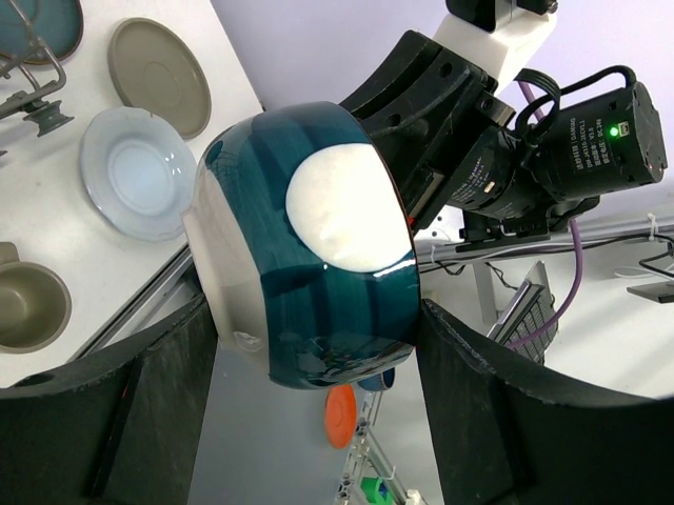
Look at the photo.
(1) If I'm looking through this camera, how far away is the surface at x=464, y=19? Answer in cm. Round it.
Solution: It's roughly 21 cm from the lens.
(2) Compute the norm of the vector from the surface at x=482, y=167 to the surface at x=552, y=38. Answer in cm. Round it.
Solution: Straight line: 46 cm.
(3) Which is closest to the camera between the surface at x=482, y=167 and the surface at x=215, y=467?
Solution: The surface at x=482, y=167 is nearer the lens.
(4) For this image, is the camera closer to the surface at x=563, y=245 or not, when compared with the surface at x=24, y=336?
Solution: no
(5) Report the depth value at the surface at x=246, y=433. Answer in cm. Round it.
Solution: Maybe 55 cm.
